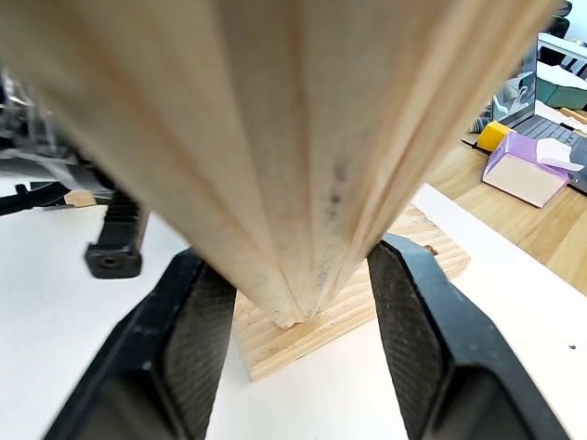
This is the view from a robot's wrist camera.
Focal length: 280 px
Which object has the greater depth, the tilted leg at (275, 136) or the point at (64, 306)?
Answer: Looks like the point at (64, 306).
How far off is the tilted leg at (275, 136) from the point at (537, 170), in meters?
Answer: Looks like 0.488 m.
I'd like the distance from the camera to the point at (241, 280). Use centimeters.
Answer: Roughly 7.8 cm.
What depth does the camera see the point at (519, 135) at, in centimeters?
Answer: Around 45.1 cm.
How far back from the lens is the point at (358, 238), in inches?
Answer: The camera is 2.7 in from the point at (358, 238).
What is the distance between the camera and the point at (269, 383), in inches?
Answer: It's roughly 7.3 in from the lens.
